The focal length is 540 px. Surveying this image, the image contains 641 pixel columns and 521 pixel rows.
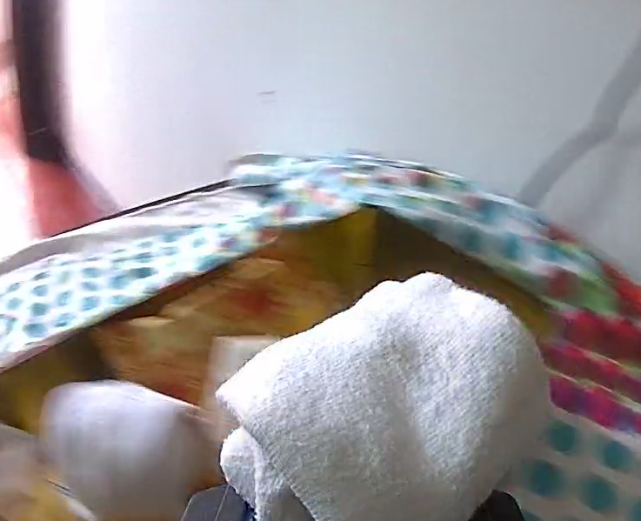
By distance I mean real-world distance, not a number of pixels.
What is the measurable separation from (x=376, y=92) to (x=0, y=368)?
1.574 feet

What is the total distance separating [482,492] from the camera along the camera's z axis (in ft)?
0.259

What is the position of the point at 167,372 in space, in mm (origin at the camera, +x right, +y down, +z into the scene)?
(-68, 48, 225)

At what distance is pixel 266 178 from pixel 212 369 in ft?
1.684

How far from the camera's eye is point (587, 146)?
1.323 ft

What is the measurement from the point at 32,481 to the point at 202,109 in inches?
31.46

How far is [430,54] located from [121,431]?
0.461 m

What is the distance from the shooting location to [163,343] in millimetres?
236

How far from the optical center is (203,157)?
942mm

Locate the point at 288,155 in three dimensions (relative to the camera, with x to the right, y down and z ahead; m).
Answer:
(-0.045, -0.147, 0.738)

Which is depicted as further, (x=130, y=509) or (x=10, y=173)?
(x=10, y=173)

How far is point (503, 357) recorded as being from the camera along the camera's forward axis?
0.085m

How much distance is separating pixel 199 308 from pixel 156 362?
0.037 m

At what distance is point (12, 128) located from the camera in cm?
196.5

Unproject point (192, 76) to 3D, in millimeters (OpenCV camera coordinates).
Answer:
(-226, -325, 888)

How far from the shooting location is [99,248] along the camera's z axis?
0.641 metres

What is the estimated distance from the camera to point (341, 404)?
0.085m

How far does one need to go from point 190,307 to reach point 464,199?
0.891 ft

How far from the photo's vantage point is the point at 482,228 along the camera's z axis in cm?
41.8

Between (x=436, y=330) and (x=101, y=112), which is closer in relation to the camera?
(x=436, y=330)

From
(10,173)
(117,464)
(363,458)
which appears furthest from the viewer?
(10,173)

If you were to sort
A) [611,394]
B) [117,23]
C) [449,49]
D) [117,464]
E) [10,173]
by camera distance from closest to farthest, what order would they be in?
[117,464] < [611,394] < [449,49] < [117,23] < [10,173]

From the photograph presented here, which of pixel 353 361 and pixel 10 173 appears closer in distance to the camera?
pixel 353 361
